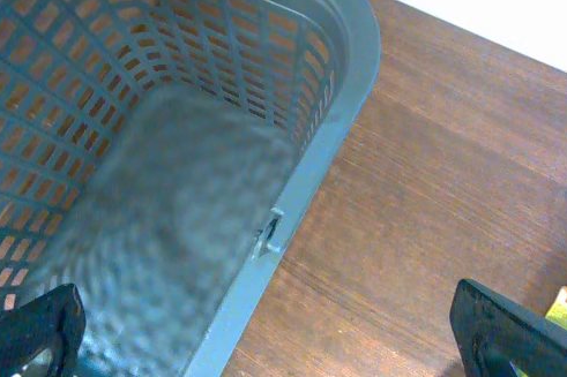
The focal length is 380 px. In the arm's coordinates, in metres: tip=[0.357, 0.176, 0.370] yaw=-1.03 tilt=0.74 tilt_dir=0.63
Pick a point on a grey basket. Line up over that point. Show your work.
Grey basket: pixel (116, 82)
Spot straight below the gripper: (293, 282)
Offset right in the picture ≈ -0.213 m
Offset up in the picture ≈ 0.232 m
Picture right, in the arm's axes = (cos(yaw), sin(yaw)) = (cos(-1.03), sin(-1.03)) = (0.515, -0.857)
Picture up, in the arm's axes = (-sin(yaw), cos(yaw)) = (0.857, 0.515)
Move = offset right · picture right + offset up · picture up = -0.213 · (0.515, -0.857) + 0.232 · (0.857, 0.515) = (0.089, 0.302) m
Goal = tip + move = (0.357, 0.176) + (0.089, 0.302) = (0.446, 0.478) m
Length of the move = √(0.089² + 0.302²) = 0.315 m
Lined up already (within 0.02 m)? 0.315 ≥ 0.02, so no
